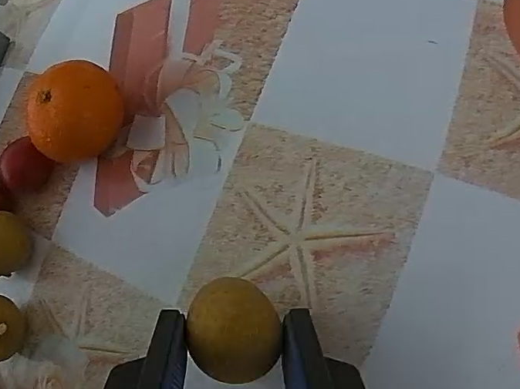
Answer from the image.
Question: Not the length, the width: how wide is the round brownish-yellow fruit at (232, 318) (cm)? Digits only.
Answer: 2.3

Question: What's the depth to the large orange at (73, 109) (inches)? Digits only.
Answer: 6.2

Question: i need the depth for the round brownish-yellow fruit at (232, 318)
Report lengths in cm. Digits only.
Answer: 11.1

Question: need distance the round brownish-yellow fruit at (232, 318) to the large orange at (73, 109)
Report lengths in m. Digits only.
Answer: 0.094

